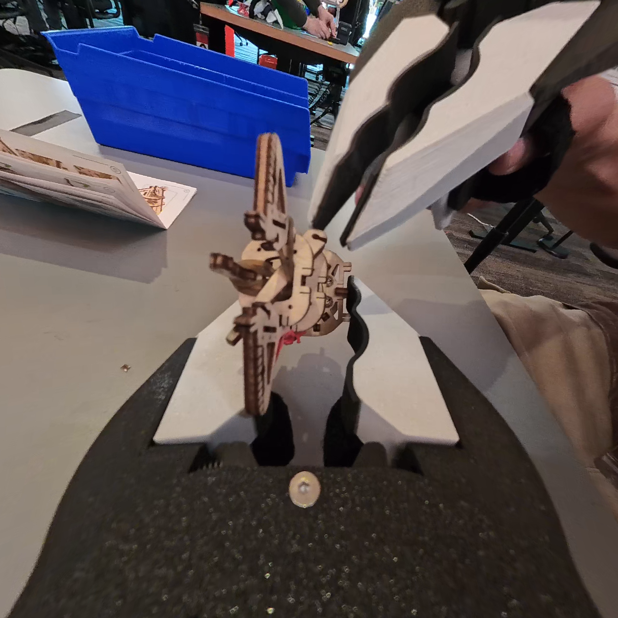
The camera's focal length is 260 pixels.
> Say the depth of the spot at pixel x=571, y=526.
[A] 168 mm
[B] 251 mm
[A]
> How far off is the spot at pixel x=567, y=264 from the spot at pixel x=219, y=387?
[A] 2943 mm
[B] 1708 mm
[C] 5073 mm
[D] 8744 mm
[A]
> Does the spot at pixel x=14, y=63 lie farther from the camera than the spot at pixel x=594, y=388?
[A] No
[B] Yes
[B]
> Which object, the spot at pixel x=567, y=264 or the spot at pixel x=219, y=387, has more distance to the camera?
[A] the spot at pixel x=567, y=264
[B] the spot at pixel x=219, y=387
[A]
